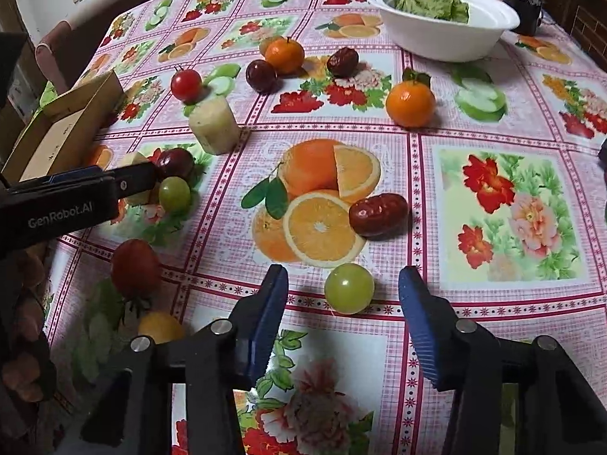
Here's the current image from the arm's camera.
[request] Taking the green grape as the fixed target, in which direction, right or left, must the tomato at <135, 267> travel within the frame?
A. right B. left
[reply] A
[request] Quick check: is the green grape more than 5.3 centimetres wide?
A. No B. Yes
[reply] A
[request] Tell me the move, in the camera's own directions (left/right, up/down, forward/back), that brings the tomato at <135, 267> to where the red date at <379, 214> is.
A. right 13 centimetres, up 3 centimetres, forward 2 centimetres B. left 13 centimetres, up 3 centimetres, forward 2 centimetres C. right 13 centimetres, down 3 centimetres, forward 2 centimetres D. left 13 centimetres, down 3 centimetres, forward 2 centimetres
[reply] A
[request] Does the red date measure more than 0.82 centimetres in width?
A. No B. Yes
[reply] B
